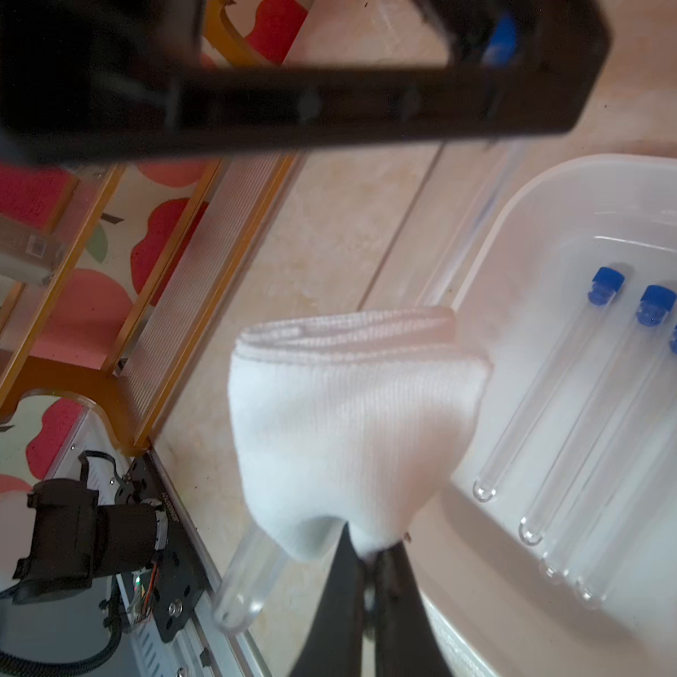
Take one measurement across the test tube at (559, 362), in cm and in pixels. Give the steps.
True span ~ 16.3 cm
Opposite edges: (479, 500), (614, 270)
Span in pixels = sqrt((614 - 479)**2 + (500 - 270)**2) = 267 px
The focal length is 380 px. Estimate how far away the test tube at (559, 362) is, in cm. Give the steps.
Distance from the camera = focal length * true span / span in pixels = 380 * 16.3 / 267 = 23.2 cm
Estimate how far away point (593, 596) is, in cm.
20.5
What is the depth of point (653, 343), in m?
0.222
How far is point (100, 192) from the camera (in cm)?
38.8
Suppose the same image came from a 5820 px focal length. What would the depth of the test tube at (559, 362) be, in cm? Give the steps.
Distance from the camera = focal length * true span / span in pixels = 5820 * 16.3 / 267 = 355.3 cm
